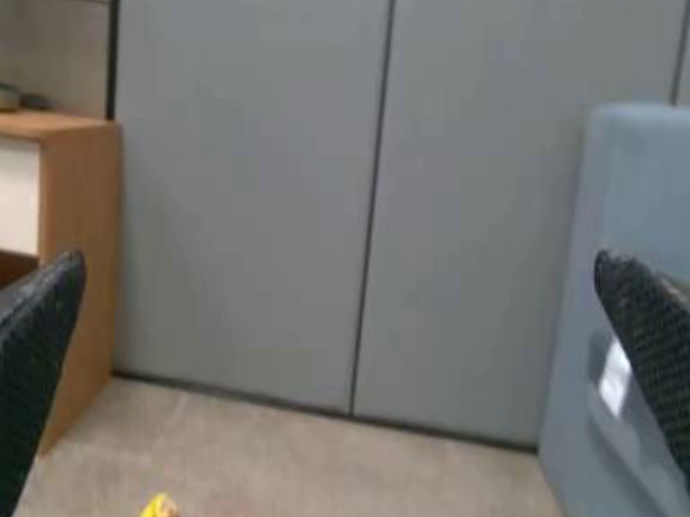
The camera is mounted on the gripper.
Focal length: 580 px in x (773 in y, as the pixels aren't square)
1. how about pixel (295, 334), is it farther than 2.5 m from the camera
Write 1 for yes and 0 for no.
0
2. need distance pixel (295, 334) to pixel (121, 408)
In metres, please. Tell me briefly.
Between pixel (295, 334) and pixel (121, 408), the distance is 0.41 m.
3. what depth is pixel (311, 349) at
In metres, please. Use a full sentence.
In this image, the depth of pixel (311, 349) is roughly 1.37 m.
4. Checking: how far is pixel (121, 408) from my camera right now in metres? Tell me briefly.
The distance from the camera to pixel (121, 408) is 1.24 m.
5. Quick one: depth of pixel (72, 179) in metres? Tell me briefly.
The distance from the camera to pixel (72, 179) is 1.06 m.
